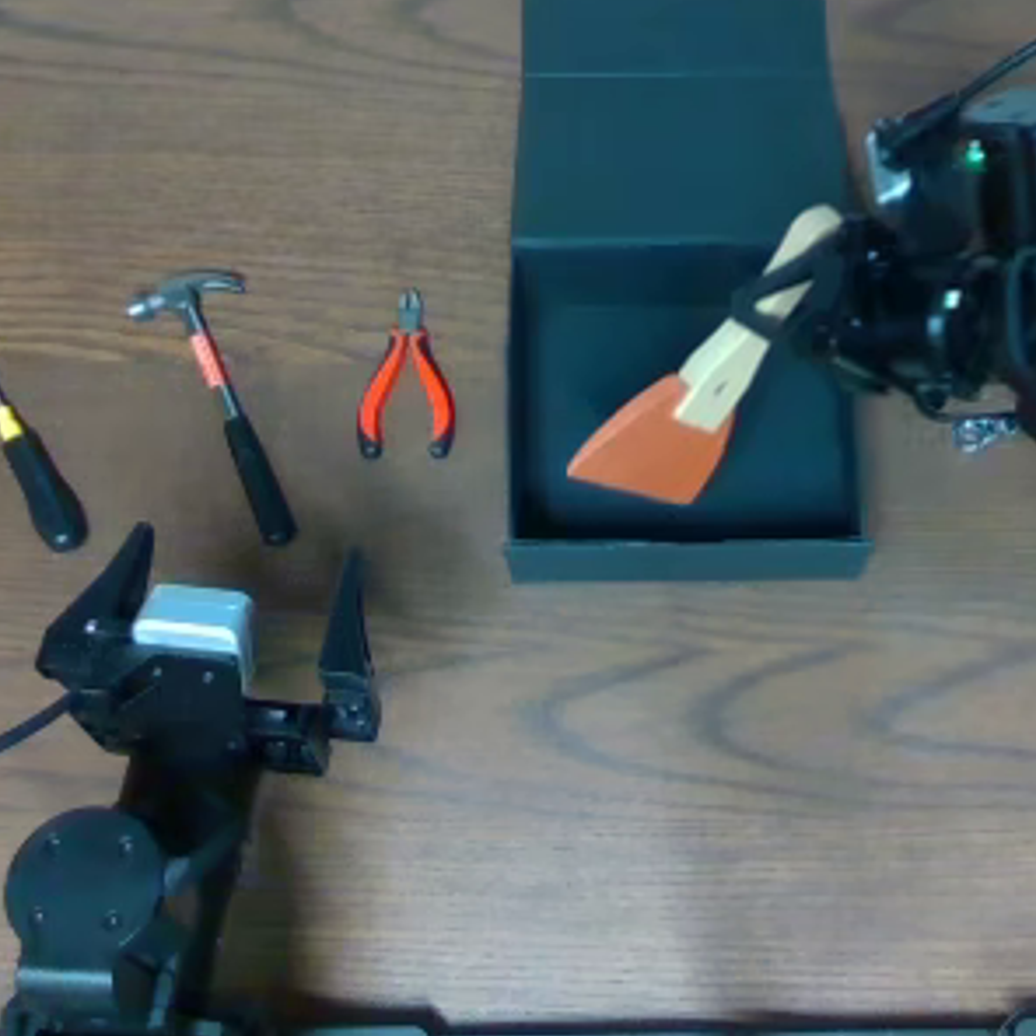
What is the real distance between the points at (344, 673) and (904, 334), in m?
0.288
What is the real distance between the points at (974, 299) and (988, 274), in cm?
1.6
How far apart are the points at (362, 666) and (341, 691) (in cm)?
1.8
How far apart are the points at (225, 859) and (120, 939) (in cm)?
10.1
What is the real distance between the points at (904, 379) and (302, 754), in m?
0.322
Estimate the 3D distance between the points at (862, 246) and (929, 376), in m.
0.067
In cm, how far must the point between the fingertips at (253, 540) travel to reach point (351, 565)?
5.1
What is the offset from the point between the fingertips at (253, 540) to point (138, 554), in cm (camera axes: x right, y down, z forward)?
-4.8, 0.6, -1.9
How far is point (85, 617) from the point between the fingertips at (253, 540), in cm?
8.7
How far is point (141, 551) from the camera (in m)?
0.739
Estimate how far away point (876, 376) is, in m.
0.733
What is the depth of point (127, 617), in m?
0.744
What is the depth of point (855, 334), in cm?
71.3
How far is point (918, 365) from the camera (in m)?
0.720
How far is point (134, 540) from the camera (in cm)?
73.4
